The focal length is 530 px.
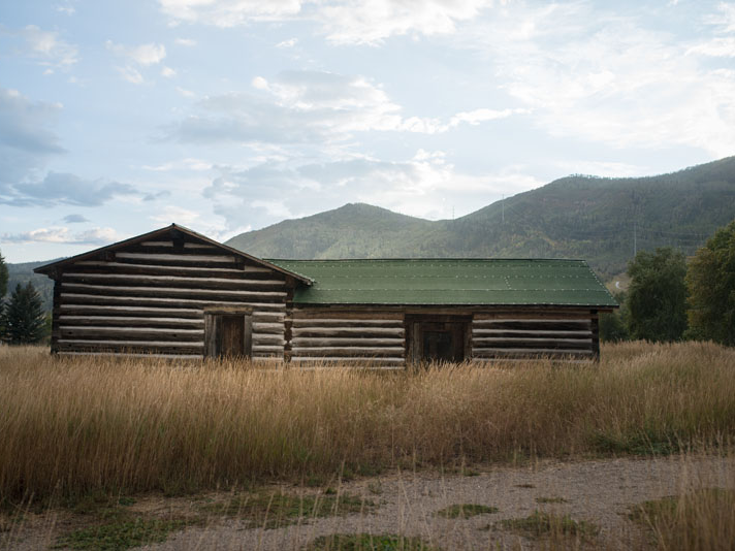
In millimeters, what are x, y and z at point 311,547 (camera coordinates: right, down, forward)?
(-420, 2022, 3948)

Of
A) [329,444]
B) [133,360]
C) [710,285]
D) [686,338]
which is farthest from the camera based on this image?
[686,338]

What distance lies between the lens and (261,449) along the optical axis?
262 inches

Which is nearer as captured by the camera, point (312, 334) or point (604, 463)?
point (604, 463)

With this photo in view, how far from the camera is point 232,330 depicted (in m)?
17.1

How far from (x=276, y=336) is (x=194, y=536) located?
11.4m

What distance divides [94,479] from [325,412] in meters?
3.36

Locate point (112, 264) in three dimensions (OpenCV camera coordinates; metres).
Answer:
(-7.62, -0.32, 15.71)

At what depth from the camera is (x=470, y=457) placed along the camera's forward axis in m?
7.61

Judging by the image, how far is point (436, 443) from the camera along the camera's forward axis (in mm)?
7671

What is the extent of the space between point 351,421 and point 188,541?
3.77 metres

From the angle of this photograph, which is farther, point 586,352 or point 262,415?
point 586,352

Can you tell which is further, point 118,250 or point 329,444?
point 118,250

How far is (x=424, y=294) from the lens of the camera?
16.6 meters

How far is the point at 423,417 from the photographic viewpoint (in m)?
8.32

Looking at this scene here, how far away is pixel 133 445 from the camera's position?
6.15m

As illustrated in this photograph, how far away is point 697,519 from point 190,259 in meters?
14.4

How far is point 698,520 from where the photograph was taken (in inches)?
145

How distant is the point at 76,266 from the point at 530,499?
577 inches

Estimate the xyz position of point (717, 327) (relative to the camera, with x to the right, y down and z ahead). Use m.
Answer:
(19.95, 2.98, 30.78)

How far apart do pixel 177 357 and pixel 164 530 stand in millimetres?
11362

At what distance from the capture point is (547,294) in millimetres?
16467

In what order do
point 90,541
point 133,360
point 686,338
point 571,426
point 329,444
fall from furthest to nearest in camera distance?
1. point 686,338
2. point 133,360
3. point 571,426
4. point 329,444
5. point 90,541
